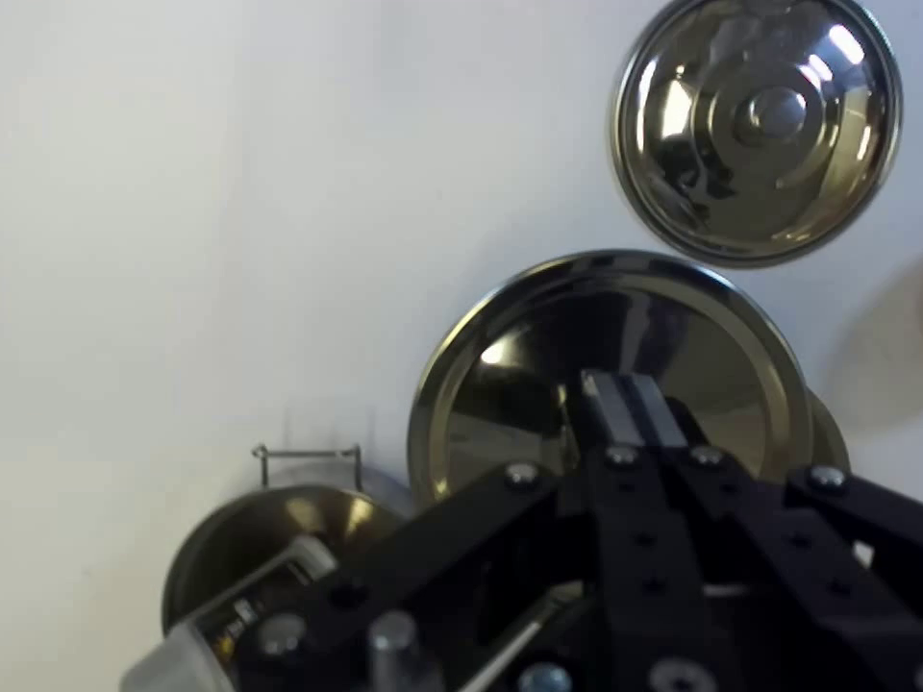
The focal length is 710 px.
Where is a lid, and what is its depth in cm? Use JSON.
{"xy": [760, 99], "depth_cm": 22.9}
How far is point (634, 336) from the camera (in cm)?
17.9
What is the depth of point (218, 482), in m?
0.266
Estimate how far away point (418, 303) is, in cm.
25.0
